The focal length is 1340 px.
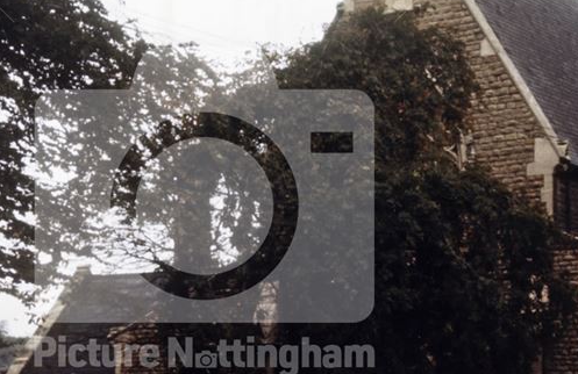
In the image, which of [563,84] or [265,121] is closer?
[265,121]

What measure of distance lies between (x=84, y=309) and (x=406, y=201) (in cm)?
1856

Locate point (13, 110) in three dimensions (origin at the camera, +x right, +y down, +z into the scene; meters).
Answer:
(-4.74, -1.31, 22.81)

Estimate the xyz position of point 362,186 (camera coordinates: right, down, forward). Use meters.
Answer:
(1.30, -0.01, 23.98)

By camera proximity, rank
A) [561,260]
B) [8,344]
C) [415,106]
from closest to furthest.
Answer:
[8,344] → [415,106] → [561,260]

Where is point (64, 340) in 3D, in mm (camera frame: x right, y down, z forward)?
(-7576, 5207, 44772)

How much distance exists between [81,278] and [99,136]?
9.51 meters

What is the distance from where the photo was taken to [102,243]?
2455 centimetres

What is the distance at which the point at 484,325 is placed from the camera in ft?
82.2

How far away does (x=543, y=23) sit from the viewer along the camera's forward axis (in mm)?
37925

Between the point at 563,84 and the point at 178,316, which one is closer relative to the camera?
the point at 178,316

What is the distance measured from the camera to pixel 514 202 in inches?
1045

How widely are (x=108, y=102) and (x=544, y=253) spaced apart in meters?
9.13

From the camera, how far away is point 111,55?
79.1 feet

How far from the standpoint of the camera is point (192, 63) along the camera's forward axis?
25.4 metres

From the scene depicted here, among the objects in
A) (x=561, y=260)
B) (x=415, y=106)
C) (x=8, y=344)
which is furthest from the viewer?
(x=561, y=260)

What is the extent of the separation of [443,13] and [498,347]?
12005 mm

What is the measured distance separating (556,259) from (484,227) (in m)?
7.04

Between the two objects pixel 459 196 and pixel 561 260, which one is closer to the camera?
pixel 459 196

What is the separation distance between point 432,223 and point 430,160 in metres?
1.98

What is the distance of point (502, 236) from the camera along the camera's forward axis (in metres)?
26.0

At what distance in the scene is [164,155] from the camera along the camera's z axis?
24.7 metres

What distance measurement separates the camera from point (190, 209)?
24.6 m
